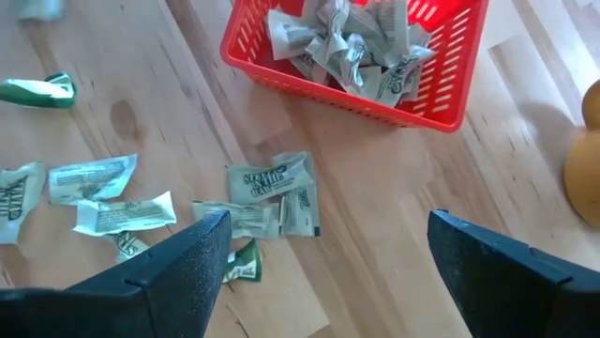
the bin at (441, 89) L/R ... right
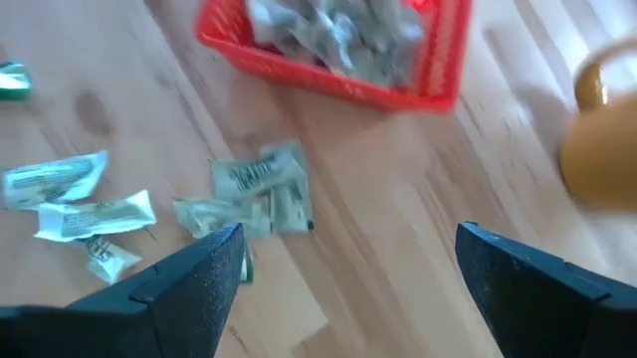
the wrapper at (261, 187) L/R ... left
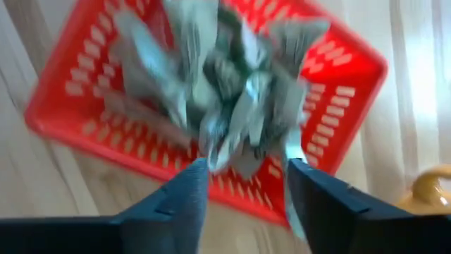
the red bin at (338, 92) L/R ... right
